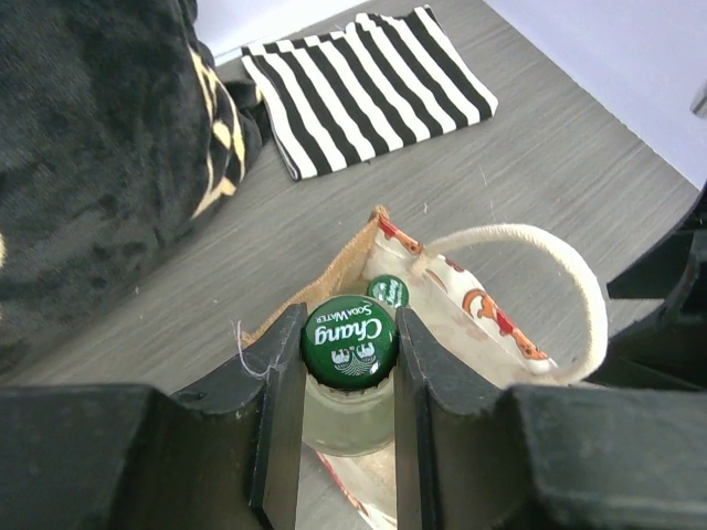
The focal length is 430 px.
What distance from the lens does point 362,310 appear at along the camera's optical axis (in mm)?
118

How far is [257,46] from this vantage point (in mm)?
554

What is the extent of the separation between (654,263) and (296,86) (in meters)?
0.422

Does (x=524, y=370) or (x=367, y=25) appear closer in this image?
(x=524, y=370)

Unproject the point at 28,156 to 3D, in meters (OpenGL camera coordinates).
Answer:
(-0.175, 0.060, -0.231)

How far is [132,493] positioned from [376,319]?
0.089 m

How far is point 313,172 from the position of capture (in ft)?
1.578

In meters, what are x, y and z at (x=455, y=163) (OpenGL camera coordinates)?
(0.125, 0.125, -0.527)

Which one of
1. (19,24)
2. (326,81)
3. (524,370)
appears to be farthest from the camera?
(326,81)

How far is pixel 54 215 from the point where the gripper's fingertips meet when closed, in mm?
209

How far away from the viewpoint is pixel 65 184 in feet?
0.824

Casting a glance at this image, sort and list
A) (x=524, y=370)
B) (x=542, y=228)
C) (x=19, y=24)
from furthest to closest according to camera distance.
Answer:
1. (x=542, y=228)
2. (x=524, y=370)
3. (x=19, y=24)

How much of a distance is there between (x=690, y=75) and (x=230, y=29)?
0.580 metres

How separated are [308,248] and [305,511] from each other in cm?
39.7

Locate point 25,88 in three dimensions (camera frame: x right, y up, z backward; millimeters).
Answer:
(-168, 92, -220)

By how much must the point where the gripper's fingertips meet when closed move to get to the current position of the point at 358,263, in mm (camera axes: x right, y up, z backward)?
(6, 20, -174)

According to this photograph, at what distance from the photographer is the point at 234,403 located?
34 millimetres

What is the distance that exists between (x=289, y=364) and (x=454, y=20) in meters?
0.681

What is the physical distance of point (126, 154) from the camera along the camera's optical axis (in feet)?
0.901

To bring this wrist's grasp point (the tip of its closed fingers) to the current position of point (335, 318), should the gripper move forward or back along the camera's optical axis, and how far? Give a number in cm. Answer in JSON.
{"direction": "back", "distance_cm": 3.2}

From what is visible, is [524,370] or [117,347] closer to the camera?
[524,370]

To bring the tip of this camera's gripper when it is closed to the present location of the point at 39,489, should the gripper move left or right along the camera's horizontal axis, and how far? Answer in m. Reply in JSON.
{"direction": "left", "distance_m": 0.020}

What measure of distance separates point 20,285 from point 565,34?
2.374 feet

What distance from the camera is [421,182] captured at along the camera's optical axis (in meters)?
0.510

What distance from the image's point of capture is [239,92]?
477 mm

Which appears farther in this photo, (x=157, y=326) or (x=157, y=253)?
(x=157, y=326)

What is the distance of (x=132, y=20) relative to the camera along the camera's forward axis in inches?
10.21
